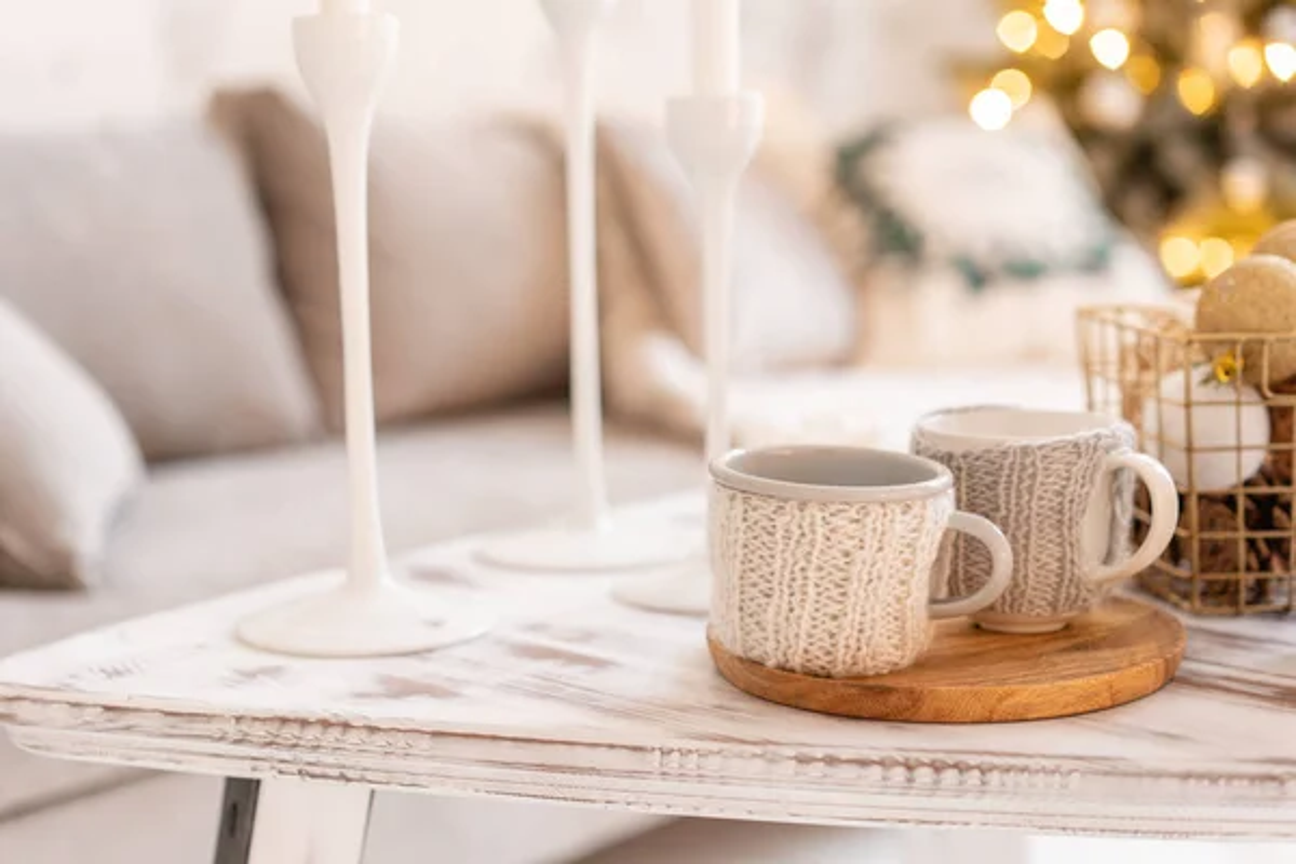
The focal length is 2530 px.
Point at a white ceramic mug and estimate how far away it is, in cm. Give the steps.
Position in the image: (837, 558)
Endpoints: (711, 556), (1011, 560)
Apparent size = √((1011 - 711)² + (560 - 556)²) = 300 px
Physical size ≈ 12.0 cm
Depth = focal length · physical size / apparent size = 2530 · 12.0 / 300 = 101.2 cm
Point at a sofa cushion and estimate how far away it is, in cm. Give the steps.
Position in the image: (424, 255)
Endpoints: (221, 96), (562, 376)
Apparent size = √((562 - 221)² + (376 - 96)²) = 441 px
Physical size ≈ 36.6 cm
Depth = focal length · physical size / apparent size = 2530 · 36.6 / 441 = 210.0 cm
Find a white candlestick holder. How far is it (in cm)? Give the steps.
Position in the image: (716, 189)
Endpoints: (681, 612), (724, 98)
Apparent size = √((724 - 681)² + (612 - 98)²) = 516 px
Physical size ≈ 24.9 cm
Depth = focal length · physical size / apparent size = 2530 · 24.9 / 516 = 122.1 cm
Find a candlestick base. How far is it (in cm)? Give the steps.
Position in the image: (363, 623)
Endpoints: (238, 629), (489, 618)
Apparent size = √((489 - 238)² + (629 - 618)²) = 251 px
Physical size ≈ 11.2 cm
Depth = focal length · physical size / apparent size = 2530 · 11.2 / 251 = 112.9 cm
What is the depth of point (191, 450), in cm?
186.8
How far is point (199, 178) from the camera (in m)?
1.946
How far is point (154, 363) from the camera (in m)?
1.813
